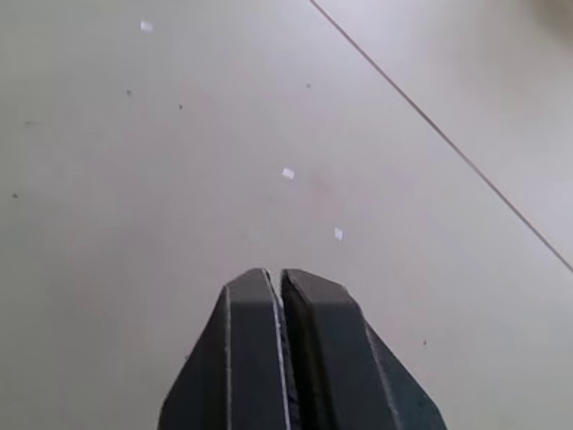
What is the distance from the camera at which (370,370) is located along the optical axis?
0.220ft

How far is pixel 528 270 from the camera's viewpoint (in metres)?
0.333

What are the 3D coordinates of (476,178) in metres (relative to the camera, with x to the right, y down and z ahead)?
(0.107, -0.020, 0.349)

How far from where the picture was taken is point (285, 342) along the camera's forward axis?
2.88 inches

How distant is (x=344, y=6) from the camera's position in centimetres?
36.8

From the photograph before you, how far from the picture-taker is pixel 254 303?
3.07 inches

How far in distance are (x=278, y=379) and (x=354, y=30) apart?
1.066 feet

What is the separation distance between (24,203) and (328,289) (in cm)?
15.7

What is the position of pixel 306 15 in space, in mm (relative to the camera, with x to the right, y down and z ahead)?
(10, -114, 349)

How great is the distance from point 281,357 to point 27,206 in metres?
0.163

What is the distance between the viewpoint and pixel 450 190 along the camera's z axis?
333mm

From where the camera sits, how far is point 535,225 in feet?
1.166

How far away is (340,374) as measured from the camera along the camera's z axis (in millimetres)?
65

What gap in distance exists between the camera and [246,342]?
0.231ft

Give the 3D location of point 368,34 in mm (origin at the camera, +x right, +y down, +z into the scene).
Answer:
(47, -107, 366)
